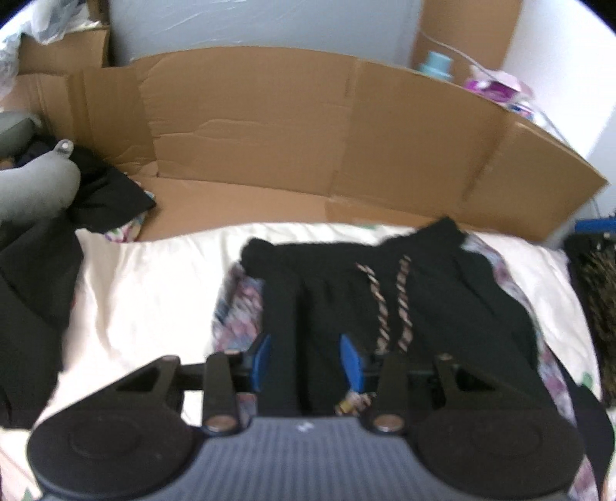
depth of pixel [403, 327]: 10.1 in.
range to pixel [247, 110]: 12.8 in.
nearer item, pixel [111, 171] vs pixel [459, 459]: Pixel [459, 459].
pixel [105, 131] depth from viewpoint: 12.8 in.
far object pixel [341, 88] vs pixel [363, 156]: Pixel [363, 156].
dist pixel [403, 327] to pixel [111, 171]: 17.9 in.
